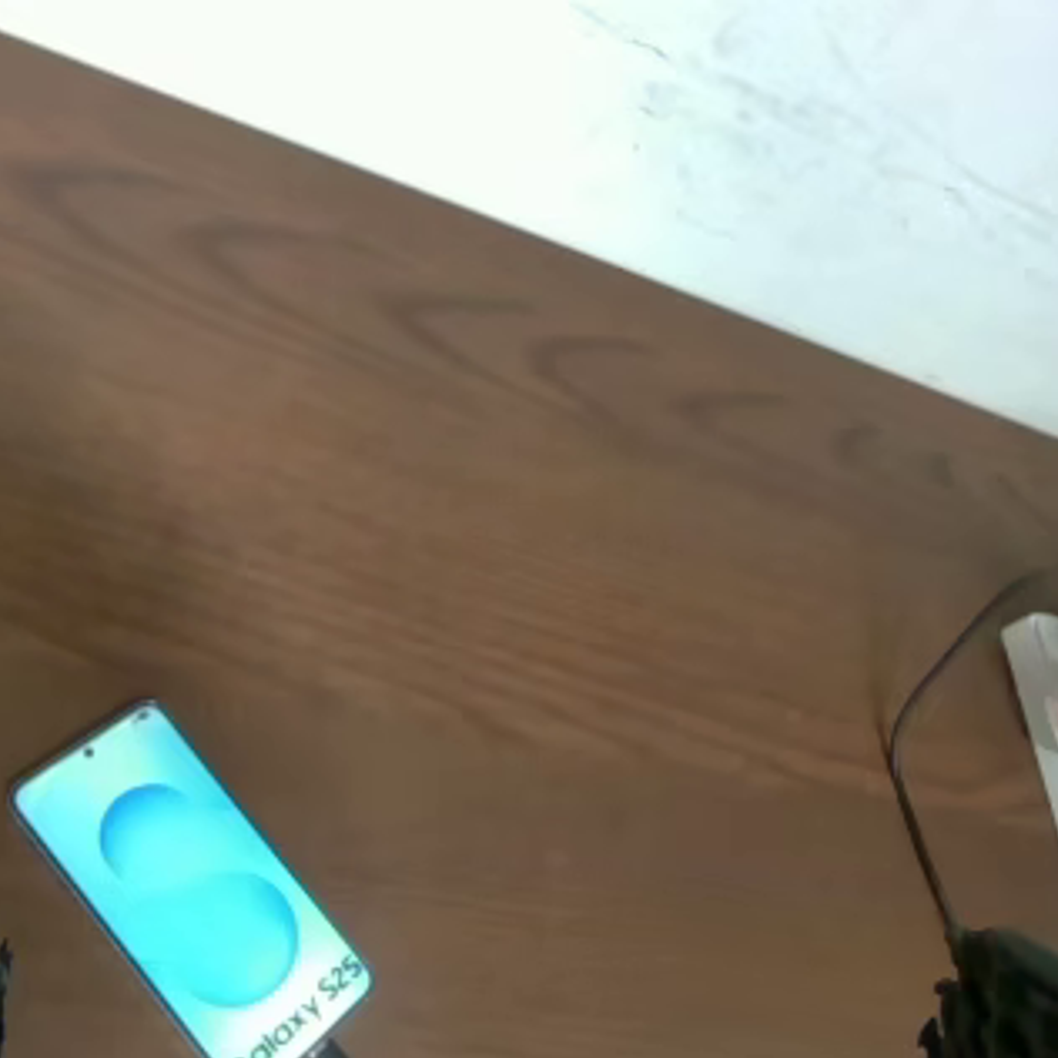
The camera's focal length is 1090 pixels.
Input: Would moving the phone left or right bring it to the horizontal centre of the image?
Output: right
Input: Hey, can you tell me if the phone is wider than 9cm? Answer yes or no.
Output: no
